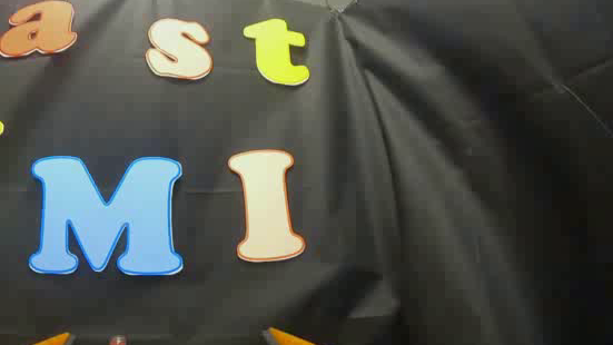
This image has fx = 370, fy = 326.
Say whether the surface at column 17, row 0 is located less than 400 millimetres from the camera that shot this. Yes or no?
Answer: No.
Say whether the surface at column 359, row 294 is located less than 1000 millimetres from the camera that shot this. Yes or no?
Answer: Yes.
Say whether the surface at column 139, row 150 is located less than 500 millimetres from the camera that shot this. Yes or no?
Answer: No.
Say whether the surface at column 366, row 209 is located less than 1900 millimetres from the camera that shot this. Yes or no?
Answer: Yes.
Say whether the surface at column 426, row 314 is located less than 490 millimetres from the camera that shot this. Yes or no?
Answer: No.
